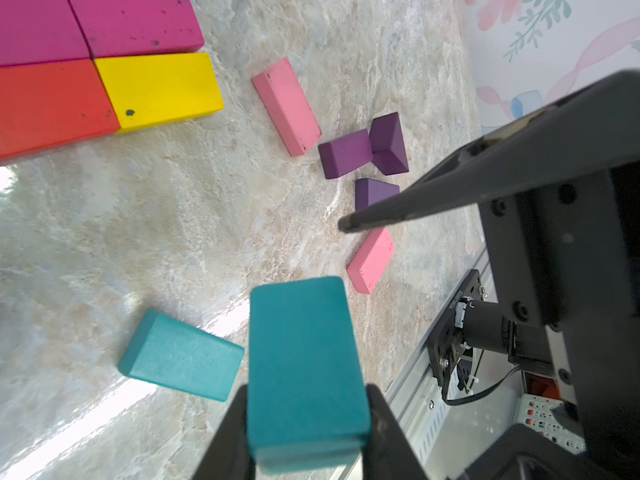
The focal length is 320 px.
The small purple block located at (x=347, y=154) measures 2.9 cm across.
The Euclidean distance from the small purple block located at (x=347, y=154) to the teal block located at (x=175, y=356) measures 19.1 cm.
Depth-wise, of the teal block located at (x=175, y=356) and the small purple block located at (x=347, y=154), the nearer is the teal block.
